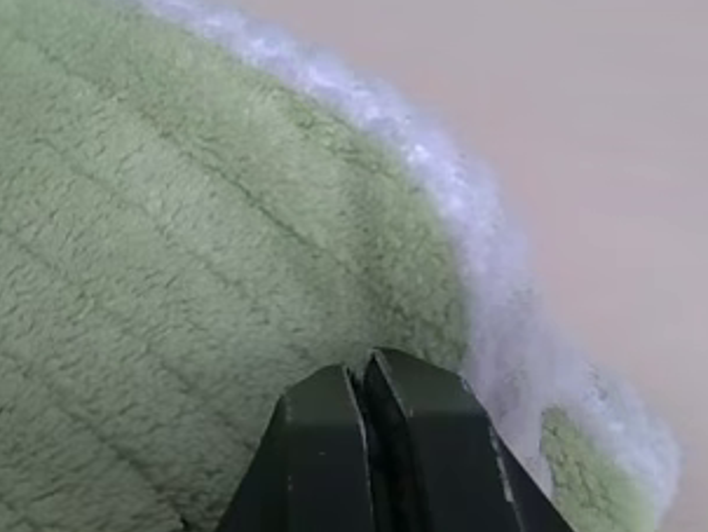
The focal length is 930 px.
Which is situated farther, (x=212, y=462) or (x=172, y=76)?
(x=172, y=76)

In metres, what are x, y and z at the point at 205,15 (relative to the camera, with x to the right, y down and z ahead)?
(-0.021, -0.035, 0.133)

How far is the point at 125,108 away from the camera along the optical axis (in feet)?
0.39

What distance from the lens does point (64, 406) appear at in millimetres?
90

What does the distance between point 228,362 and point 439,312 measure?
0.02 metres

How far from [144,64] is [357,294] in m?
0.05

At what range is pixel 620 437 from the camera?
110 mm

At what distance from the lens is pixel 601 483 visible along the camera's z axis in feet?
0.34

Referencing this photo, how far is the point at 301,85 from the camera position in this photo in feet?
0.40

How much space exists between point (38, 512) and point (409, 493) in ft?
0.12

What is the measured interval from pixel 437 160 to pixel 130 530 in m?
0.06

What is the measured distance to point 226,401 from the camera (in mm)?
95

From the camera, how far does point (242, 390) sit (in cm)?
9.6

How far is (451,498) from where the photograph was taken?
6.6 centimetres

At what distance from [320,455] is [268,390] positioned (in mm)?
27

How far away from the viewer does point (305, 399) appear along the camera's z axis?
77mm

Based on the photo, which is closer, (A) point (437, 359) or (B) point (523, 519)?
(B) point (523, 519)

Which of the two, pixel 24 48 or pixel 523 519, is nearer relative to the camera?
pixel 523 519

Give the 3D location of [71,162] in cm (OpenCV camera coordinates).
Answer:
(-3.5, -1.3, 11.3)

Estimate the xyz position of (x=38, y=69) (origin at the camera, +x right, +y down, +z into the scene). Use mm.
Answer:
(-42, -26, 123)
